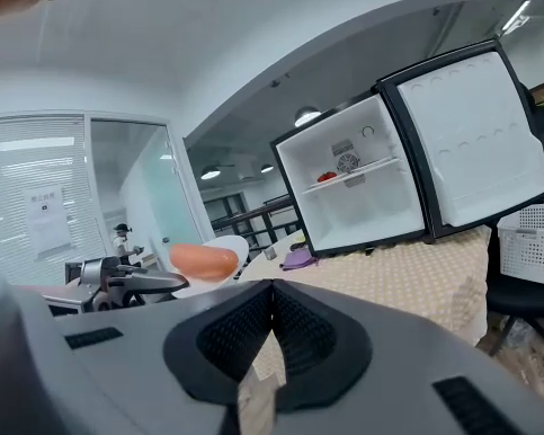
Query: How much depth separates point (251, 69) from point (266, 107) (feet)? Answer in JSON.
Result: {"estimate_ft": 5.6}
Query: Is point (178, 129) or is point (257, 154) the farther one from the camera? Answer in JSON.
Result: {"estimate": "point (257, 154)"}
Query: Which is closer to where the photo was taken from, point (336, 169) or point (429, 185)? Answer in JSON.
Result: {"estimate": "point (429, 185)"}
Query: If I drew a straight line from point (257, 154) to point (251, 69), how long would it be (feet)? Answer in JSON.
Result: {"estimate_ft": 10.8}
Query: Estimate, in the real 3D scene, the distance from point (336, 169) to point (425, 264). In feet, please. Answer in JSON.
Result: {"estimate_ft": 1.5}
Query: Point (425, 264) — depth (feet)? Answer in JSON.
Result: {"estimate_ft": 1.1}
